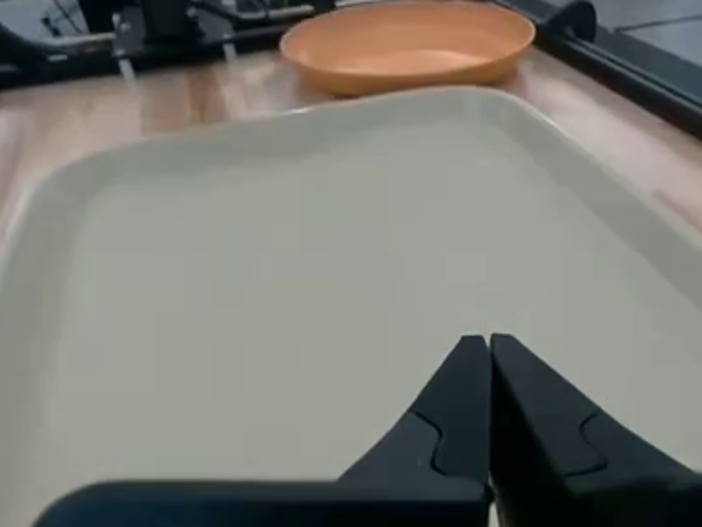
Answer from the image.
Prompt: Of the two, the spot at (538,422) and the spot at (179,268), which one is farther back?
Response: spot at (179,268)

Prompt: What's the camera's distance to the spot at (155,383) in cm?
Response: 29.2

Prompt: I wonder if the spot at (117,177) is further away from the camera than the spot at (152,330). Answer yes or no.
Response: yes

Prompt: Is the spot at (123,376) more than 16 centimeters from where the picture was taken? Answer yes or no.
Response: yes

Prompt: From this vantage point, how far off is the spot at (657,208) in cm?
Response: 33.3

Prompt: Measure how far the spot at (123,376) and the spot at (152,330) are from each other. In cm, please.
Response: 3.1

